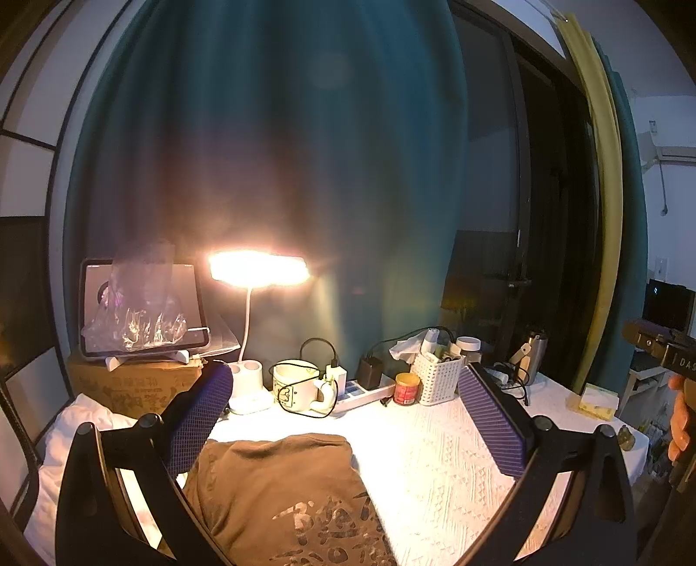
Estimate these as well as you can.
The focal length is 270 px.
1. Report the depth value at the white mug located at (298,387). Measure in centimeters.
Its depth is about 49.5 centimeters.
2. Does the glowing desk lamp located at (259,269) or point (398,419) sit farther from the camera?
Point (398,419) lies farther out.
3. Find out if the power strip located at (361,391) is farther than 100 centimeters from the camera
No
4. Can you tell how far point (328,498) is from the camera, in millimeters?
270 millimeters, roughly.
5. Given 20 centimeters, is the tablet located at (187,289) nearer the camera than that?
No
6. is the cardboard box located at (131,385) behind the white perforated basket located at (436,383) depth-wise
No
